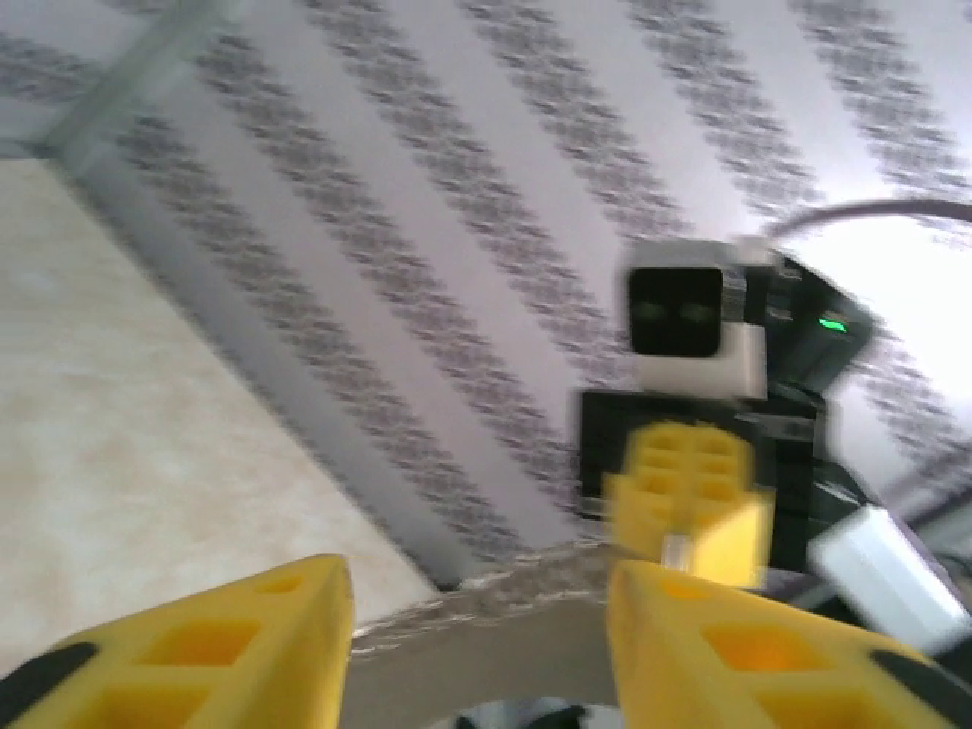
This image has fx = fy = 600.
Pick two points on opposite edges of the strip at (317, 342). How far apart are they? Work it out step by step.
True size ≈ 6.6 cm
Opposite edges: (300, 358), (338, 325)
Apparent size = sqrt((338 - 300)^2 + (358 - 325)^2) = 50 px
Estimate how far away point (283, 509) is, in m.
0.606
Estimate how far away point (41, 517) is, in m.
0.390
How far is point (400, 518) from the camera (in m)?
0.814
